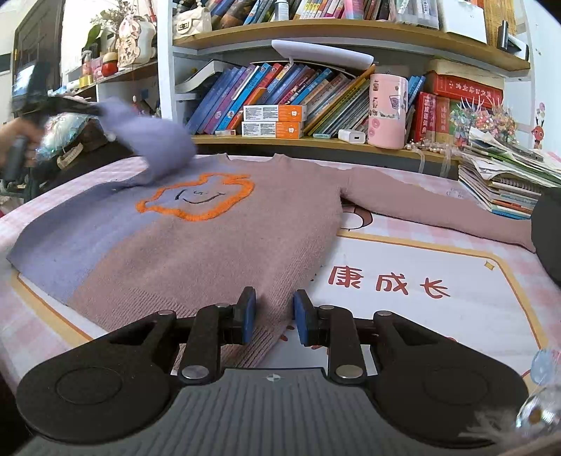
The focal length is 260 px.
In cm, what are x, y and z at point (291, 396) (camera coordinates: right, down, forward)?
(0.4, 3.6, 5.0)

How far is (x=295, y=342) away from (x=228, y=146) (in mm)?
625

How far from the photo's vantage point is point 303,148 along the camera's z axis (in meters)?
0.600

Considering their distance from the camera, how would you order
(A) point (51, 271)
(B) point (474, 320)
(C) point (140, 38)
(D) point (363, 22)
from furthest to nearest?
(C) point (140, 38), (D) point (363, 22), (A) point (51, 271), (B) point (474, 320)

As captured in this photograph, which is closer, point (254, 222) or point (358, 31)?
point (254, 222)

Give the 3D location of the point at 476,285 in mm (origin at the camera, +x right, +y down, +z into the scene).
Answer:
(175, 45, 171)

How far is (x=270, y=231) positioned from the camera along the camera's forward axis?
0.764ft

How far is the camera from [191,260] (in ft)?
0.608

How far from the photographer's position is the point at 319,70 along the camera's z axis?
0.528 metres

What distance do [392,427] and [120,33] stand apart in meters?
0.957

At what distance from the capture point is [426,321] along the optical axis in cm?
14.7

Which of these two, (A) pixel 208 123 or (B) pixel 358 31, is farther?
(A) pixel 208 123

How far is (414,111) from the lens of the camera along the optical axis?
504 millimetres

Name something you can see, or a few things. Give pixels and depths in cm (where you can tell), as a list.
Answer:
- lilac sleeve [151,140]
- pink tin [387,109]: 45.5 cm
- printed mat [421,288]: 17.8 cm

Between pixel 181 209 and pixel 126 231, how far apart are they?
0.249 feet

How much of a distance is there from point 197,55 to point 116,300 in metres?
0.772

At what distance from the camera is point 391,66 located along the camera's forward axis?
521 mm

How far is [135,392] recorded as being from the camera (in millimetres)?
45
